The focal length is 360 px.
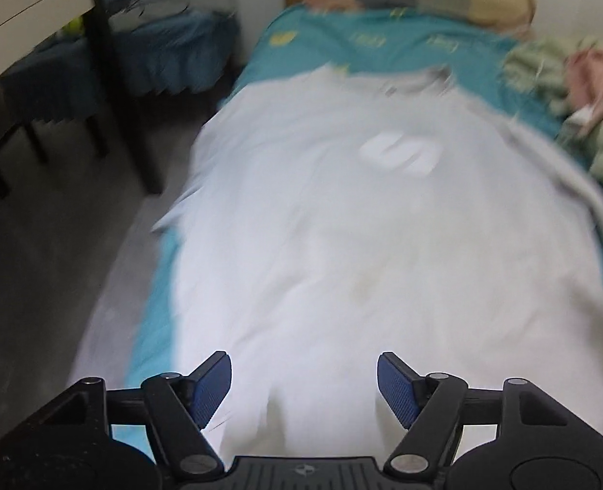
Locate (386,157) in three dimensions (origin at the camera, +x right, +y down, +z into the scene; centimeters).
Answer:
(11.4, -11.8, 46.6)

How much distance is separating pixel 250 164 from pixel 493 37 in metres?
0.81

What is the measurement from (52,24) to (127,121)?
0.37m

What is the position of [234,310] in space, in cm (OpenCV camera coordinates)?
(-6.6, 6.4, 34.6)

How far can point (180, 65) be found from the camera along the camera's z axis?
92.0cm

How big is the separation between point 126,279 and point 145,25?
71.3 cm

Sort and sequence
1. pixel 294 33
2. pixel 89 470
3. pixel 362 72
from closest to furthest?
pixel 89 470 → pixel 362 72 → pixel 294 33

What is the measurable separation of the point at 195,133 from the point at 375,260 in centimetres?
99.9

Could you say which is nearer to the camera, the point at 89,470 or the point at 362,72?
the point at 89,470

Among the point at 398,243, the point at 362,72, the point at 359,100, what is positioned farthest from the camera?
the point at 362,72

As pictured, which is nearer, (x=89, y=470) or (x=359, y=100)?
(x=89, y=470)

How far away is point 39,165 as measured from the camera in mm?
1162

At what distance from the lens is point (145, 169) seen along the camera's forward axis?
3.033 feet

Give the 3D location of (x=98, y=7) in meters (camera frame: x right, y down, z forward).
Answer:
(-0.413, -0.497, 0.531)

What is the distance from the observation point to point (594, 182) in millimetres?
426

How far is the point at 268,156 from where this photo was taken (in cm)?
47.2

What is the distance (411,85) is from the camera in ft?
1.82

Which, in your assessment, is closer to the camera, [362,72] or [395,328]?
[395,328]

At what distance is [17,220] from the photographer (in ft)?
3.34

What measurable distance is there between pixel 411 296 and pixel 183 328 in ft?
0.76

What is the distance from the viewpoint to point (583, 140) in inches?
18.30

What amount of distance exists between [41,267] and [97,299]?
0.920ft

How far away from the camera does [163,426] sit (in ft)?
0.23
